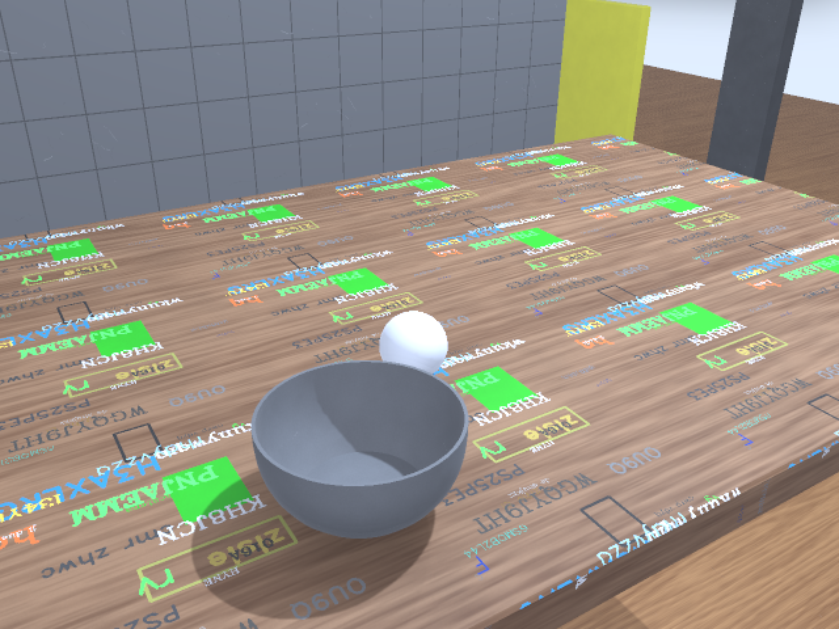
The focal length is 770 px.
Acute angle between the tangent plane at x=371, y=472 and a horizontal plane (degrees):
0
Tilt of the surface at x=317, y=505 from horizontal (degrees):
84
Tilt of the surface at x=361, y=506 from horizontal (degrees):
85
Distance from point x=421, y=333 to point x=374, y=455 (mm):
88
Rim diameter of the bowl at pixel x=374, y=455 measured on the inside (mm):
98
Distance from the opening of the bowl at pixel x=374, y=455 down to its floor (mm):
45
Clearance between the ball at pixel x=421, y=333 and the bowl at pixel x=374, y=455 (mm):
53
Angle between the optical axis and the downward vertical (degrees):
63
